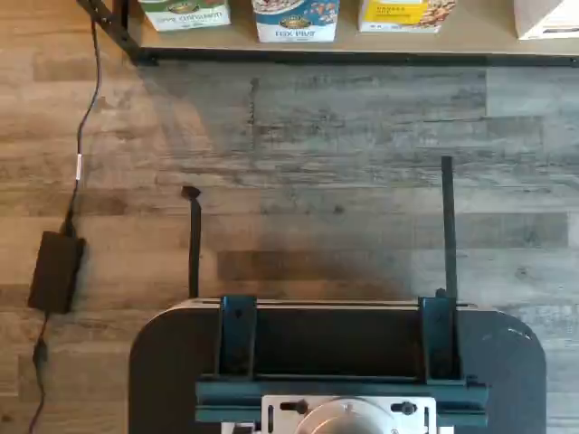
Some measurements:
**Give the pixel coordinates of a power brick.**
<57, 272>

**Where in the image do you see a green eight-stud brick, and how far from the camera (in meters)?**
I can't tell, because I don't see any green eight-stud brick.

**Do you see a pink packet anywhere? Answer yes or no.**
no

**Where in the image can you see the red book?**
I don't see the red book anywhere in the frame.

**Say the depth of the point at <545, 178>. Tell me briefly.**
Roughly 0.986 meters from the viewpoint.

